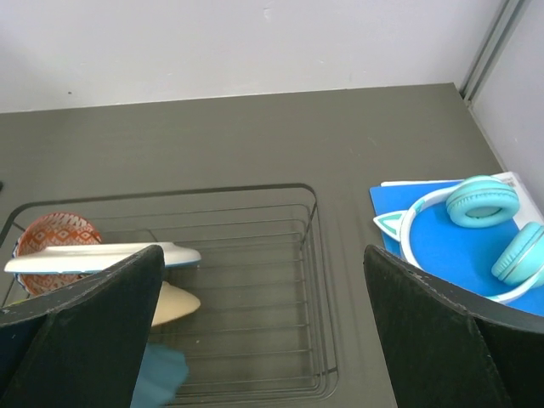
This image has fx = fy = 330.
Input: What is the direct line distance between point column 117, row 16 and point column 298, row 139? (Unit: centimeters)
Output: 39.0
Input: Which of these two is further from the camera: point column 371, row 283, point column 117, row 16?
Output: point column 117, row 16
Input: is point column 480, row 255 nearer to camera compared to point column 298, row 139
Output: yes
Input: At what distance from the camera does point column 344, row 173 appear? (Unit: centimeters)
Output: 58.5
